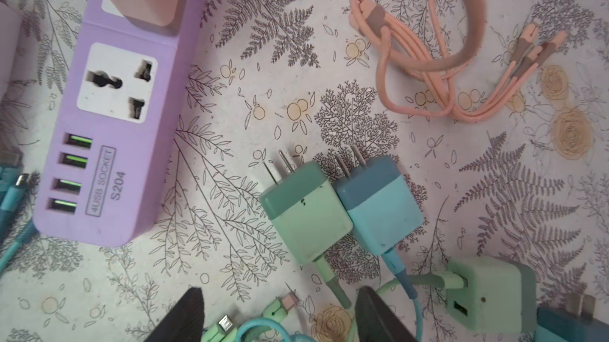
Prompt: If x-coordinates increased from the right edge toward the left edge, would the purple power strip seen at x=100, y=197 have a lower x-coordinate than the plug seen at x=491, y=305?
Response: no

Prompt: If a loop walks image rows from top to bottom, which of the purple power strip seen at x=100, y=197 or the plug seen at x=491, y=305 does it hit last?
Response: the plug

